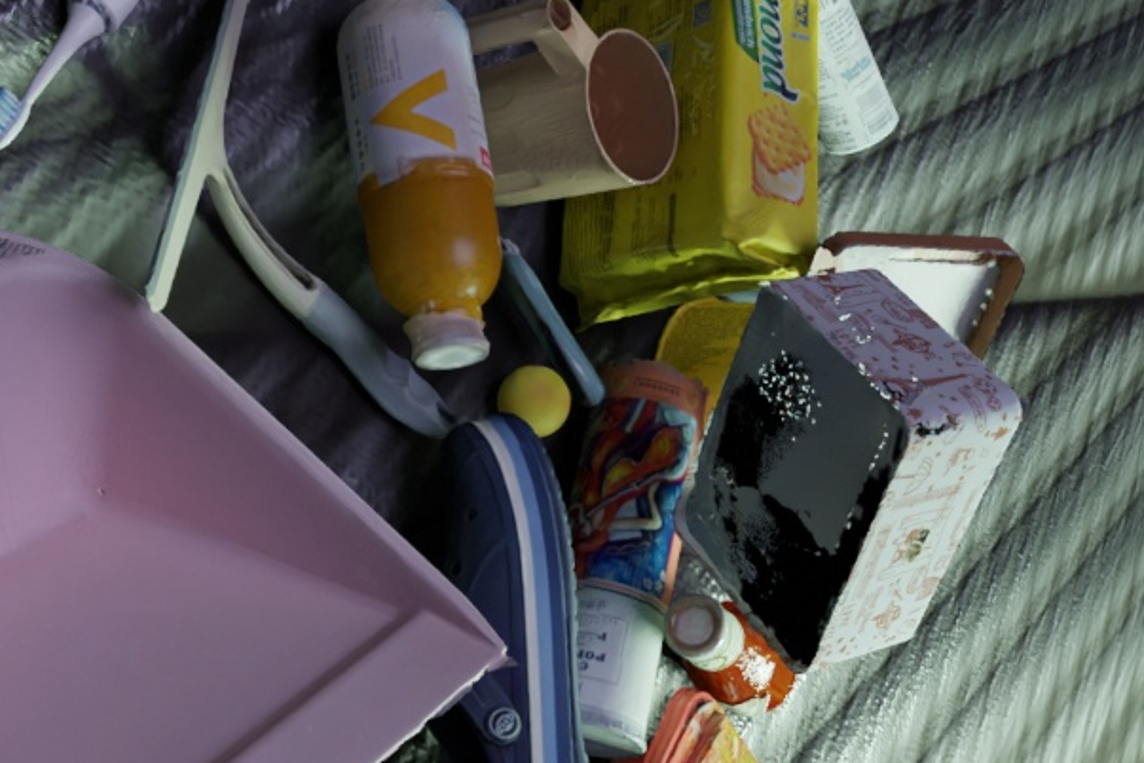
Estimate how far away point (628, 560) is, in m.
0.944
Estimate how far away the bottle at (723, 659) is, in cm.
100.2
